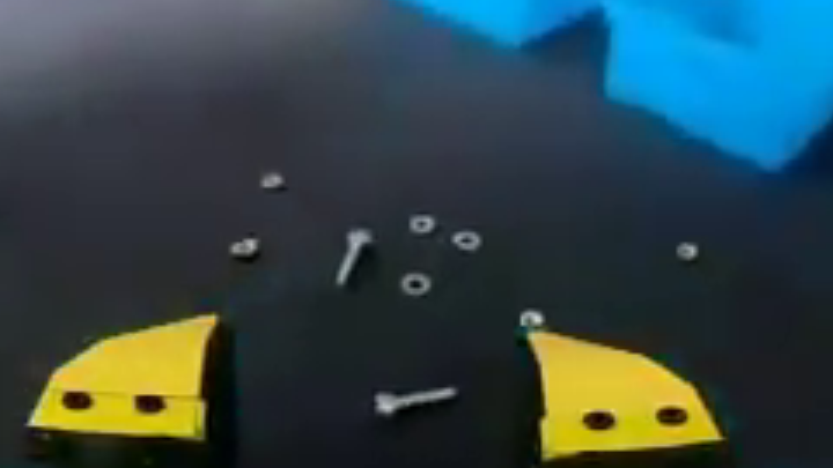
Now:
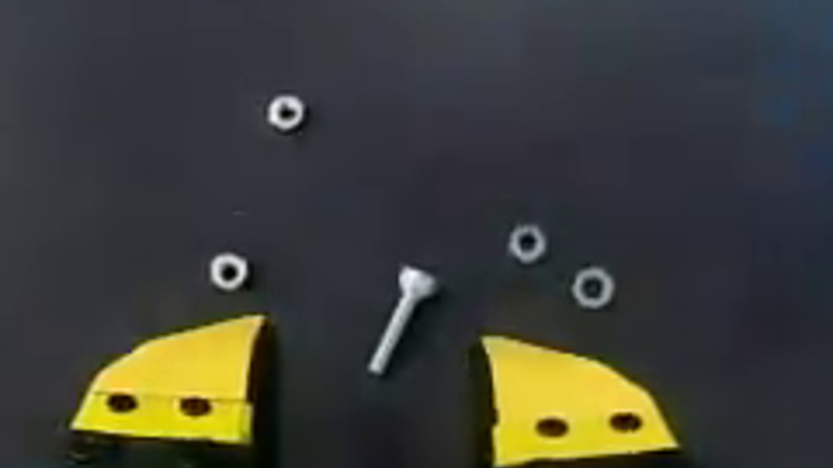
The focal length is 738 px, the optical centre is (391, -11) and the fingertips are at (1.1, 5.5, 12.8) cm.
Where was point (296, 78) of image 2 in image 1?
[249, 225]
